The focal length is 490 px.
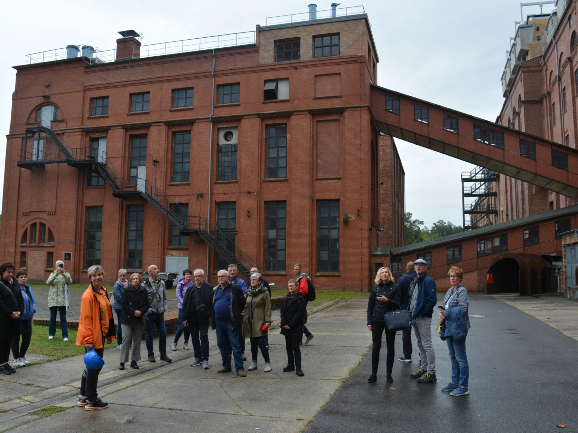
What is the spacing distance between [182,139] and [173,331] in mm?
23616

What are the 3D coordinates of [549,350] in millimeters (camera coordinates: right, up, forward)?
(5005, -2574, 9436)

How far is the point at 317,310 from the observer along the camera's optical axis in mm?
17904

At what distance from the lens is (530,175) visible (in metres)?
29.6

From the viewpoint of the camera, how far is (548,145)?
2896 cm

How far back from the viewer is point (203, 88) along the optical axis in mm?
33287

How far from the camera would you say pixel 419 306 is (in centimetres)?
736

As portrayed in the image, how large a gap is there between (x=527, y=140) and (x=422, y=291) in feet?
84.5

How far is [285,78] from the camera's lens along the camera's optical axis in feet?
104

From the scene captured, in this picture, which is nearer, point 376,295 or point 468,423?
point 468,423

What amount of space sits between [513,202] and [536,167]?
1852 cm

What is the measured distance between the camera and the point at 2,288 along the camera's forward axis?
7882 millimetres

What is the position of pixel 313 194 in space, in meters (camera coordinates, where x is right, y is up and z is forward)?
(1.51, 1.38, 30.42)

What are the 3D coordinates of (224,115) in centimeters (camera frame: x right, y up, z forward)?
(-429, 666, 3247)

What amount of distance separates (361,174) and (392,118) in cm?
465

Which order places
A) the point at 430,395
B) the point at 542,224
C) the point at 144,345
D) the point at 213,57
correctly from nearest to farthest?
1. the point at 430,395
2. the point at 144,345
3. the point at 542,224
4. the point at 213,57

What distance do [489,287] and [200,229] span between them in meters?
17.9

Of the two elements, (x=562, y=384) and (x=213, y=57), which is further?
(x=213, y=57)

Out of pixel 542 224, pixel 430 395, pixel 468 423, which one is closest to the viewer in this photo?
pixel 468 423

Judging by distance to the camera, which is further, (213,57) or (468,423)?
(213,57)

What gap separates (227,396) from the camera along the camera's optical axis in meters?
6.76

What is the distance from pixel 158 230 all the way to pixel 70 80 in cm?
1373

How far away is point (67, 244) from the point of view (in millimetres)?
34779
